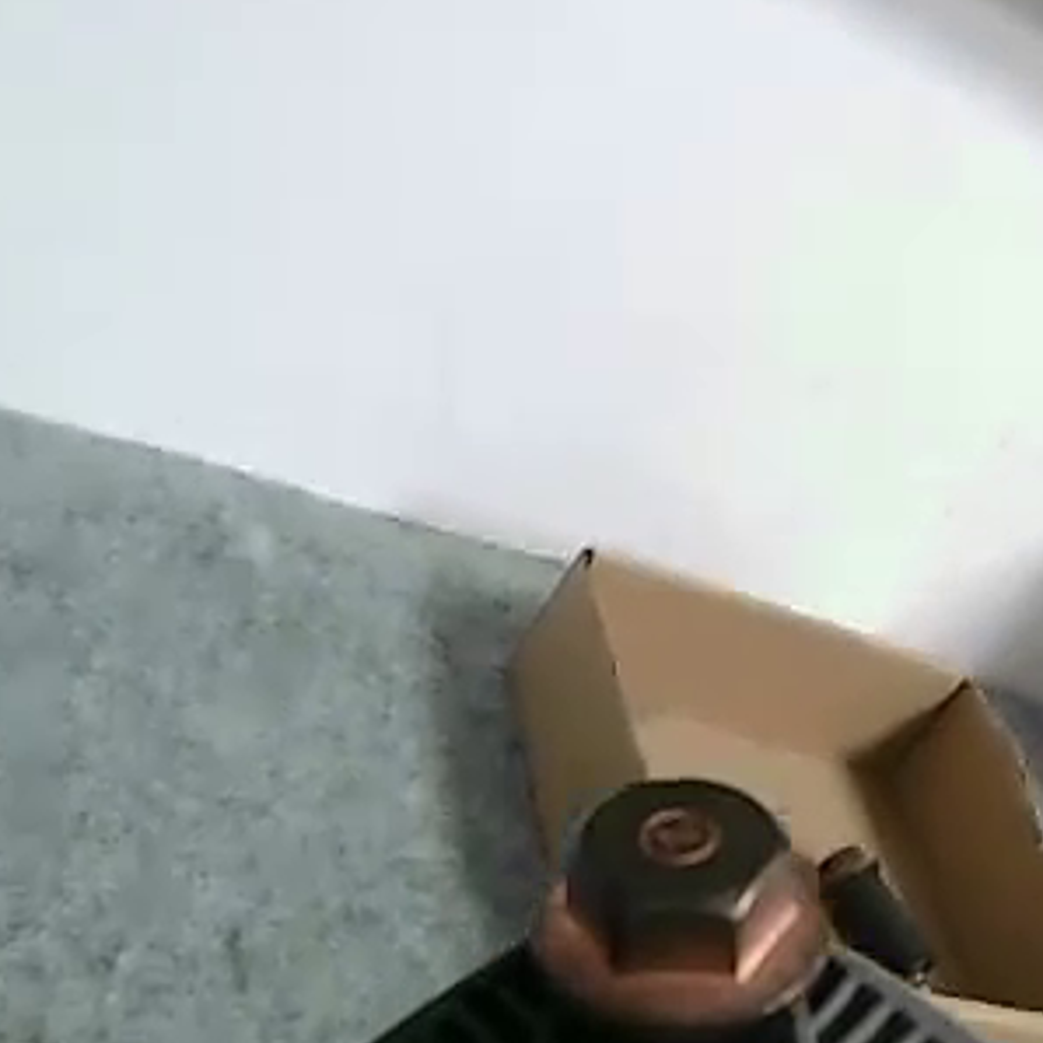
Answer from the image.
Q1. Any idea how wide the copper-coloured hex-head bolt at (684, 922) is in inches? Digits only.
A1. 0.8

